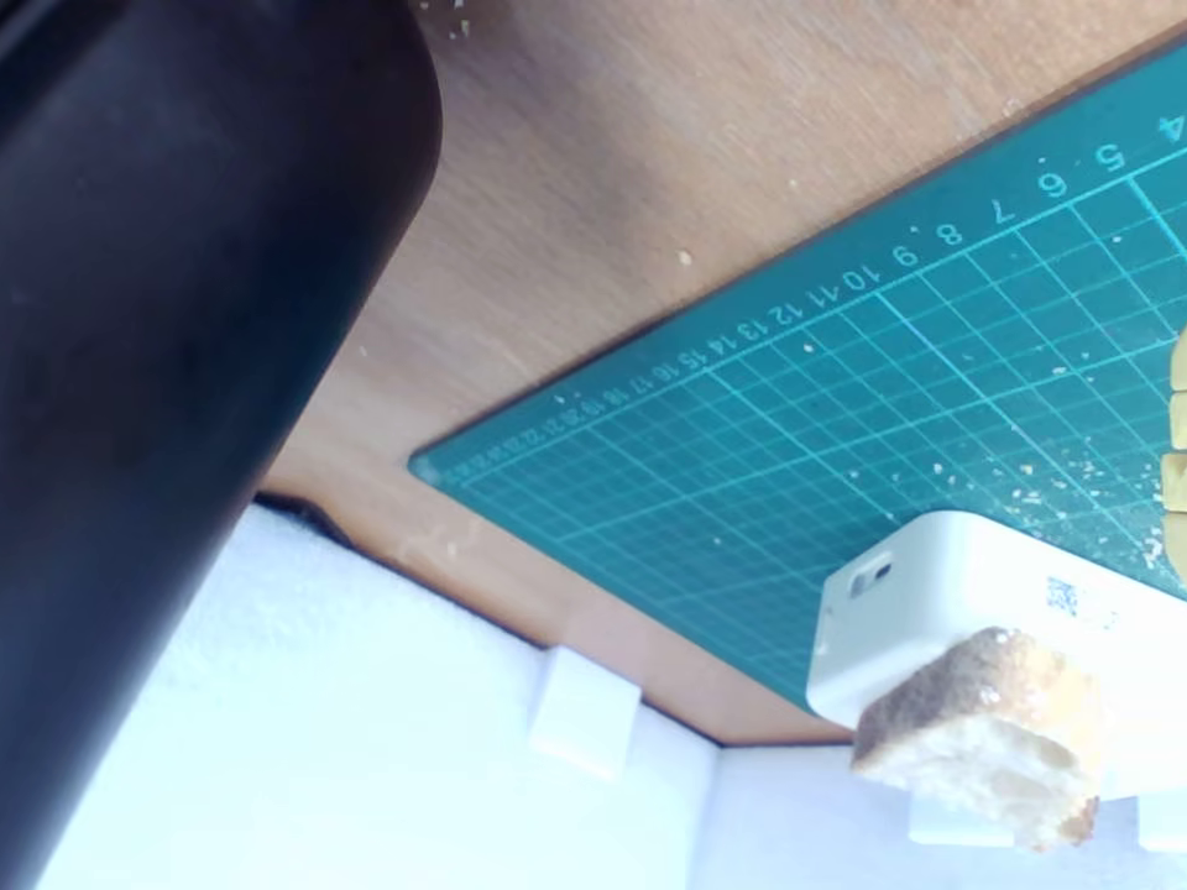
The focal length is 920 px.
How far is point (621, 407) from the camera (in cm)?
36.3
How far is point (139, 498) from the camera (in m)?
0.150
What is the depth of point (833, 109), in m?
0.231
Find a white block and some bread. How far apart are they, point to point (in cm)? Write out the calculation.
White block: pixel (589, 700), depth ~ 62.0 cm
Bread: pixel (978, 737), depth ~ 31.6 cm
Offset in the image plane ~ 17.0 cm
Depth offset = 62.0 - 31.6 = 30.4 cm
Total distance = sqrt(offset in the image plane**2 + depth offset**2) = sqrt(17.0**2 + 30.4**2) = 34.8 cm
